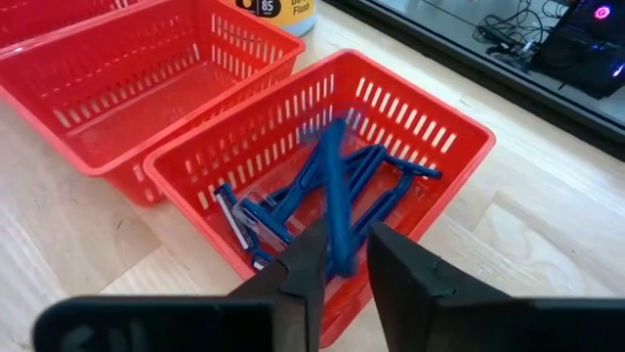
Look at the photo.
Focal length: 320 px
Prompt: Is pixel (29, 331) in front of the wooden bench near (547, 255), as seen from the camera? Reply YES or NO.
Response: YES

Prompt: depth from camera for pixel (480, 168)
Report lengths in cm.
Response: 24.3 cm

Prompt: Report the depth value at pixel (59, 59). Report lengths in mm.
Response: 194 mm

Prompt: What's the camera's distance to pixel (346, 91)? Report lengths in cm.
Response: 22.1 cm

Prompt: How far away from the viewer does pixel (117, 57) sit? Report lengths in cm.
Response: 22.1 cm

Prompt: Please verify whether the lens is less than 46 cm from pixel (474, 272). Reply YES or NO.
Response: YES

